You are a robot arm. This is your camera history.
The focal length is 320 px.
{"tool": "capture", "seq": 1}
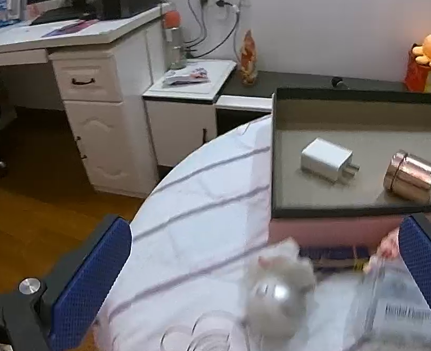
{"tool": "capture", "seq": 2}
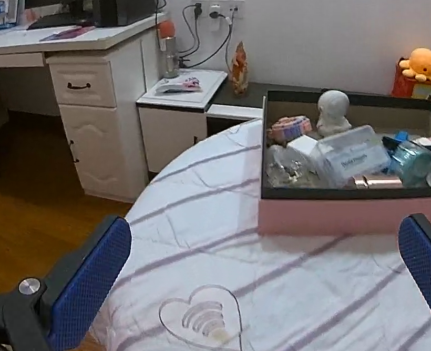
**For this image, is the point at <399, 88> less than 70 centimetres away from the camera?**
No

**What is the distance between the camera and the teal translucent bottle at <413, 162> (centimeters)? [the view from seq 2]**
Approx. 32.1 centimetres

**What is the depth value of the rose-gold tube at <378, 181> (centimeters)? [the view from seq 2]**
Approx. 29.6 centimetres

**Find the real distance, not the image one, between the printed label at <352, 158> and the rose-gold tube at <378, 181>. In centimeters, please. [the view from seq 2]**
Approx. 5.4 centimetres

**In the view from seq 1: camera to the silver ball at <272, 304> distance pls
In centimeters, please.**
Approx. 20.8 centimetres

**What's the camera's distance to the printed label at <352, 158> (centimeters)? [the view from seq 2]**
Approx. 34.2 centimetres

